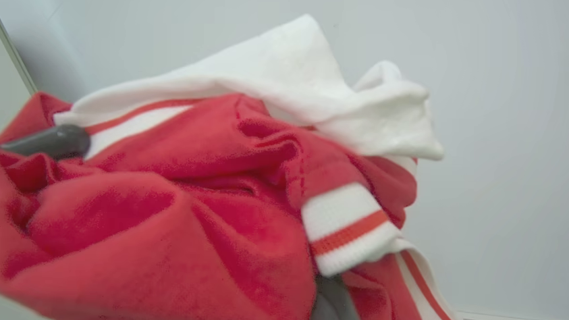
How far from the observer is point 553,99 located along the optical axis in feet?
1.322

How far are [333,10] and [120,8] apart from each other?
456 millimetres

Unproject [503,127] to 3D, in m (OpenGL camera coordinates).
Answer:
(0.299, 0.045, -0.444)

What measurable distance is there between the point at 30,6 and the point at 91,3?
0.240m

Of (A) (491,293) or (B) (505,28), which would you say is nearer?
(B) (505,28)

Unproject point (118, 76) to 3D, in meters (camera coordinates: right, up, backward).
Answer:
(-0.382, 0.188, -0.792)

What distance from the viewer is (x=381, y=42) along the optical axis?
48.3 centimetres

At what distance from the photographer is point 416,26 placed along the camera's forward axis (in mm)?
452

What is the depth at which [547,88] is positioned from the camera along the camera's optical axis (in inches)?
15.86

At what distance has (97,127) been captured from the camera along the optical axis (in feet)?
0.365

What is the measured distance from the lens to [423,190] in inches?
20.89

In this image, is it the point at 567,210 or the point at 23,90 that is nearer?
the point at 567,210

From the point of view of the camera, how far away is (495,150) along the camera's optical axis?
45.8 cm

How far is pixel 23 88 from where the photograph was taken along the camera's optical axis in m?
0.753

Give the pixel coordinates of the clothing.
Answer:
[152,235]

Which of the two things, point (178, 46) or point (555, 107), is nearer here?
point (555, 107)

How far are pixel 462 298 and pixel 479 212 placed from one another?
198 mm

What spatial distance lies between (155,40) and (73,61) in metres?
0.307
